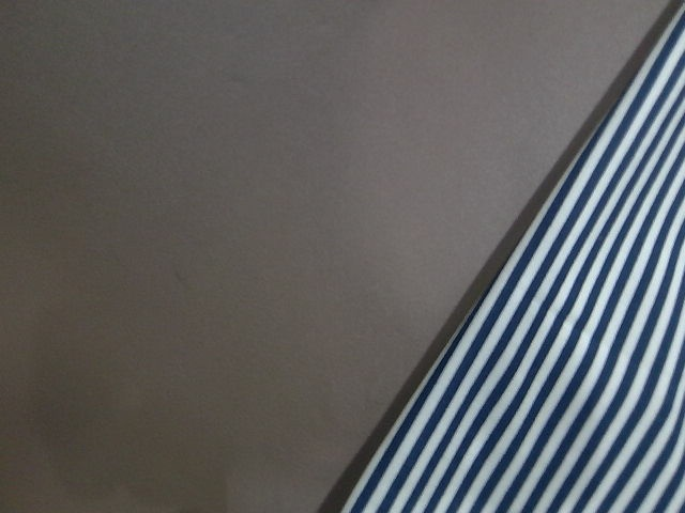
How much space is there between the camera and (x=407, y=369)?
0.517 feet

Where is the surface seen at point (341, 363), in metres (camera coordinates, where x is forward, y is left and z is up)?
(0.157, 0.000, -0.033)

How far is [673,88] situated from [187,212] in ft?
0.538

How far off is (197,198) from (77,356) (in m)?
0.061

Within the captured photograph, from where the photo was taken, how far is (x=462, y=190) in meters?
0.163

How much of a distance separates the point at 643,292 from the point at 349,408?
0.100 meters

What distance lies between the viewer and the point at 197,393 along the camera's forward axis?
0.154 meters

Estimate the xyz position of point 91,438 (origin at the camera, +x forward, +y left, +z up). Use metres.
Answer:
(0.151, 0.077, -0.055)

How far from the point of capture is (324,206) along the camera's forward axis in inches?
6.33

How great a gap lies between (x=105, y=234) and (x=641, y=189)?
0.565 ft

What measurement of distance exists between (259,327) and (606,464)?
0.380ft

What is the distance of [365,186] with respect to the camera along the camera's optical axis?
0.162m

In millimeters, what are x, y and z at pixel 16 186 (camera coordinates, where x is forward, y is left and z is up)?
(157, 103, 23)

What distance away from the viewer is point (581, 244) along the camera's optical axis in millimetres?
160

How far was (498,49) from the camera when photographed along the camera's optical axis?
6.62 inches

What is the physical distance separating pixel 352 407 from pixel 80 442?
8.3 centimetres

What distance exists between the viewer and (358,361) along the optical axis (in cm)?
15.7

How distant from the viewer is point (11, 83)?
6.28 inches
